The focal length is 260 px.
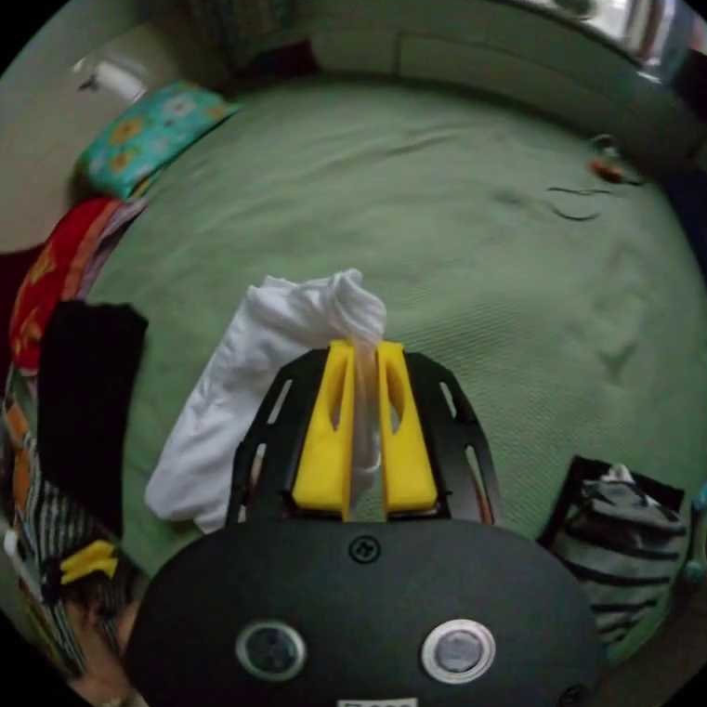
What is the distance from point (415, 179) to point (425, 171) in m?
0.04

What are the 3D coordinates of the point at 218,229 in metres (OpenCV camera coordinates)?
(-0.280, -0.250, 0.465)

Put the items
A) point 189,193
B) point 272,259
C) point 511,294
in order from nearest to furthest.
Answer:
1. point 511,294
2. point 272,259
3. point 189,193

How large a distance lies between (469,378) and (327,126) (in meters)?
0.78

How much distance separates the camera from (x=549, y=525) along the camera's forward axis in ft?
0.71

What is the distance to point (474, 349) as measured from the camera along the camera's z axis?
313mm

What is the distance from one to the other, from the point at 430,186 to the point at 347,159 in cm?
20.9

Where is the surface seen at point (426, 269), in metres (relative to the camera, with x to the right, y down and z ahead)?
(0.107, -0.124, 0.364)

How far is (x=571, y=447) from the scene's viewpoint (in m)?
0.24

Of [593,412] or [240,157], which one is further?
[240,157]

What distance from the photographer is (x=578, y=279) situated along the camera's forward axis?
32.6 cm

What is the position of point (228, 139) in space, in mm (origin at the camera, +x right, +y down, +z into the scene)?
(-449, -729, 665)

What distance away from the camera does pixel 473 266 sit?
0.36 metres

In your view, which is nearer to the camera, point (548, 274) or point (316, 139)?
point (548, 274)

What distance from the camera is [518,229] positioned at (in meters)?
0.38

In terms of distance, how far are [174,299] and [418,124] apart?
2.514 ft

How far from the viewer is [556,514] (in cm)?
22.0

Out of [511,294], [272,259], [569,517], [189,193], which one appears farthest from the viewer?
[189,193]

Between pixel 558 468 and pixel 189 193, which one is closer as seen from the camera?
pixel 558 468

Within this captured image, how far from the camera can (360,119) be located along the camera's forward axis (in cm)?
59.2

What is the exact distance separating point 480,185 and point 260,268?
0.46 metres

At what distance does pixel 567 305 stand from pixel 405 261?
0.869 ft

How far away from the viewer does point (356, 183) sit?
460mm
